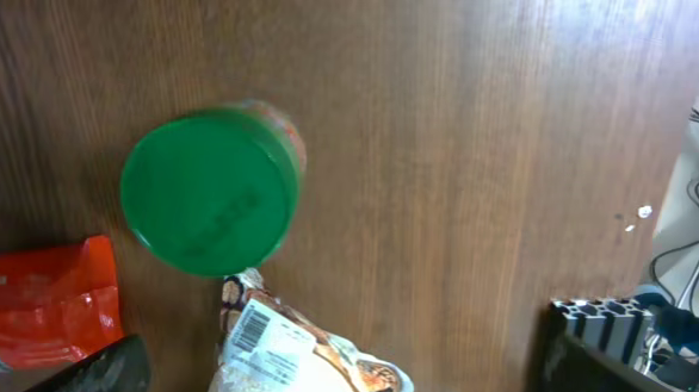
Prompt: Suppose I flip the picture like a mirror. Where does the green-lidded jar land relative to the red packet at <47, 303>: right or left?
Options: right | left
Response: left

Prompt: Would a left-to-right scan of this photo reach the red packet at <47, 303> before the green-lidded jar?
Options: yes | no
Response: yes

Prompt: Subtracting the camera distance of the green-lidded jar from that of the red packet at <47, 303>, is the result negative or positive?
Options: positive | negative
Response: positive

